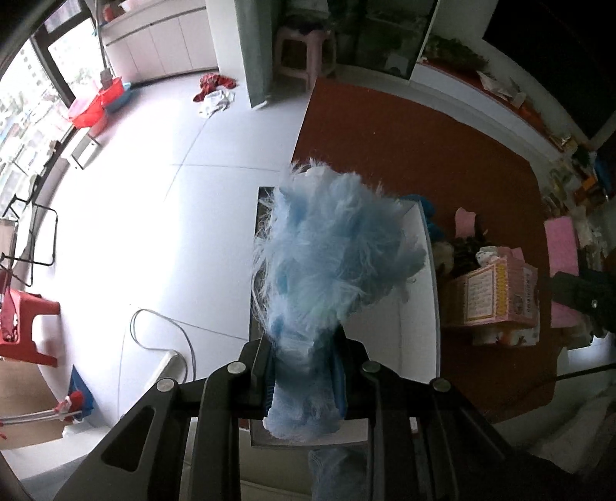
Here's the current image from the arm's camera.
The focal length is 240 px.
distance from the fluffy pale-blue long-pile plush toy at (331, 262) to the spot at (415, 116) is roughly 62 centimetres
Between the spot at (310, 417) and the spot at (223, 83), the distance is 186 centimetres.
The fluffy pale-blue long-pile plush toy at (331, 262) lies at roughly 9 centimetres from the camera.
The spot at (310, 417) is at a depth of 9 centimetres.
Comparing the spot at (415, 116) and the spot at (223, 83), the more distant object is the spot at (223, 83).
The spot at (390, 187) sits 40 centimetres from the camera.
